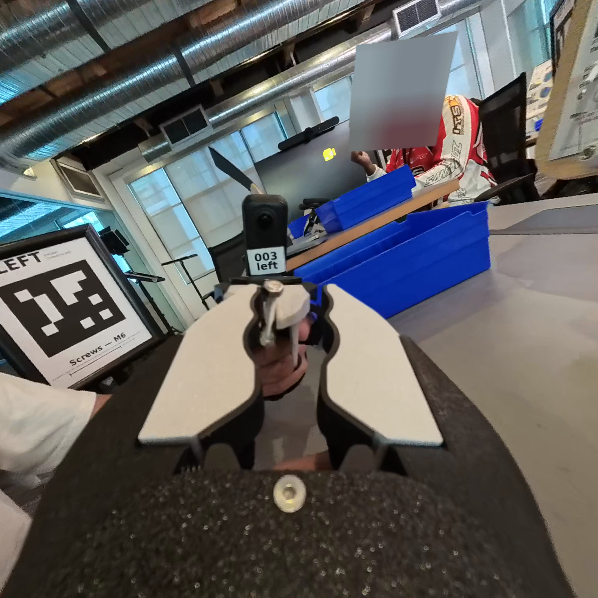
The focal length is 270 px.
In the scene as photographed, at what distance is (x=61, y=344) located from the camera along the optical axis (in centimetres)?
51.8

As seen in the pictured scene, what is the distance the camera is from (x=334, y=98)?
457.5 centimetres

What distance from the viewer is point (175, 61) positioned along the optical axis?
269.6cm

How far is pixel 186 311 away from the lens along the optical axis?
4.944m

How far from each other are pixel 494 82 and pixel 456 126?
549.7 centimetres

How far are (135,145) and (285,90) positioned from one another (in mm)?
2401

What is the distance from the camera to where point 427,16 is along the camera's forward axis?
13.035ft

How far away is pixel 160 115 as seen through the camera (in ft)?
12.595

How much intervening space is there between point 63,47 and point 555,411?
11.129ft

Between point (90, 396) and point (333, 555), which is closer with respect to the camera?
point (333, 555)

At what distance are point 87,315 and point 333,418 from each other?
668mm

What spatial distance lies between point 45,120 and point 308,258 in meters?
3.583

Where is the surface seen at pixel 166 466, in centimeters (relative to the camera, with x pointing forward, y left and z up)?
(5.5, 2.8, -3.5)

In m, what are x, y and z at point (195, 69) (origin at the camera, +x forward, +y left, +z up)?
(2.814, 1.072, 2.349)

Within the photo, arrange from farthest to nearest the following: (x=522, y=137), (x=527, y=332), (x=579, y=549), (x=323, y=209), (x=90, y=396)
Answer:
(x=522, y=137)
(x=323, y=209)
(x=90, y=396)
(x=527, y=332)
(x=579, y=549)

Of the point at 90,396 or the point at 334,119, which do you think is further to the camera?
the point at 334,119

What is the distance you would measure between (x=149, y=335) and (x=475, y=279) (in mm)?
673

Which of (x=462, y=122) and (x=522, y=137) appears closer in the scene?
(x=462, y=122)

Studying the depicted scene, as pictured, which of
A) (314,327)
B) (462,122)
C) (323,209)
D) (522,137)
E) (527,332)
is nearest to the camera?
(314,327)

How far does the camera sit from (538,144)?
12.93 inches

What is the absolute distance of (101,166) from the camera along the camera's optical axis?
413.9 cm

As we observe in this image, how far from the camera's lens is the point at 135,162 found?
4299 millimetres

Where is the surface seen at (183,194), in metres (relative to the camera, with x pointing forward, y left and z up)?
(4.778, 2.062, 1.831)
